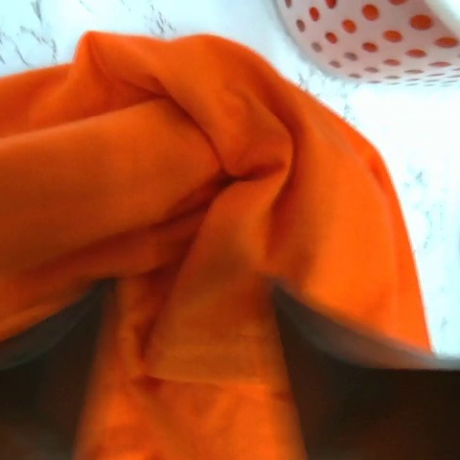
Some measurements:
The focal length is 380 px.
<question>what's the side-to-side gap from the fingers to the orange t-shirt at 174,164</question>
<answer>left by 0.4 cm</answer>
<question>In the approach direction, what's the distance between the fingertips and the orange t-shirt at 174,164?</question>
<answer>2.0 cm</answer>
